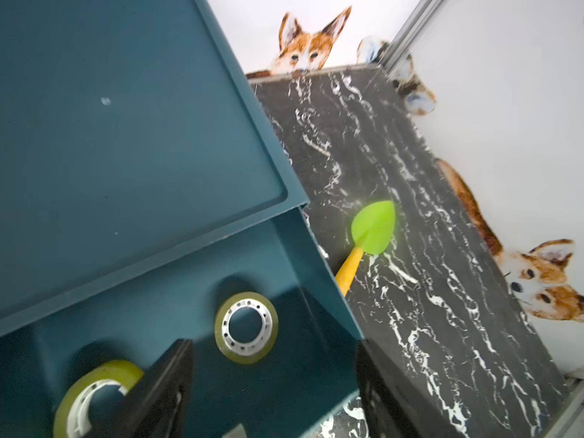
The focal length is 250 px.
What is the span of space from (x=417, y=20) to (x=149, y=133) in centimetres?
62.6

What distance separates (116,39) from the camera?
0.15 m

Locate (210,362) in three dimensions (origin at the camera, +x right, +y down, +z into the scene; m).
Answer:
(-0.061, 0.098, 0.177)

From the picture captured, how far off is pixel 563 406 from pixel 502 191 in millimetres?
364

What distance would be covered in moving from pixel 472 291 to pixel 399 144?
0.30 m

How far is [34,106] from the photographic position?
0.12 meters

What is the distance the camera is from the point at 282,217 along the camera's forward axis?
7.73 inches

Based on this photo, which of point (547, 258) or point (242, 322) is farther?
point (547, 258)

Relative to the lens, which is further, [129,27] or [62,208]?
[129,27]

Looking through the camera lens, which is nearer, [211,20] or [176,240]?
[176,240]

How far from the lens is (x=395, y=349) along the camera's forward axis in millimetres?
391

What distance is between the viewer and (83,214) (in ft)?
0.39

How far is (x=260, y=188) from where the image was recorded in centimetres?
15.3

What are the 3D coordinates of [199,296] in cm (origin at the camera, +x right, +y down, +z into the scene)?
(-7.2, 5.6, 18.6)

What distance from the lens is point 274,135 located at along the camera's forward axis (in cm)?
16.5

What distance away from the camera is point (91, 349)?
0.512 ft

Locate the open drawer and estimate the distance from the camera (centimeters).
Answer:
(312, 265), 18.1 centimeters

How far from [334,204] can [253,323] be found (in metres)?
0.28
